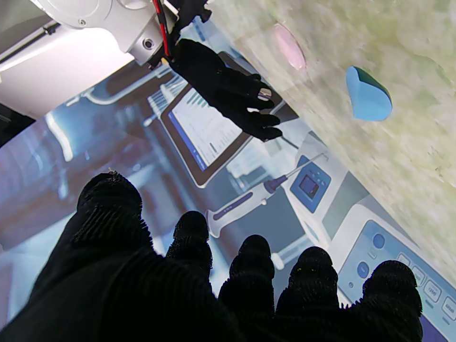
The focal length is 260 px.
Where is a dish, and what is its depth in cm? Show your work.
Location: (289, 46)
Opposite edges: (277, 23), (300, 70)
Apparent span = √((300 - 277)² + (70 - 23)²) = 52 px
Actual span ≈ 8.5 cm
Distance from the camera = focal length × actual span / apparent span = 260 × 8.5 / 52 = 42.5 cm
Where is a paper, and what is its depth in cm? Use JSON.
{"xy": [367, 95], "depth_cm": 30.5}
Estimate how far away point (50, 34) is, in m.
0.872
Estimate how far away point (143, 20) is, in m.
0.286
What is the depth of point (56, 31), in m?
0.878
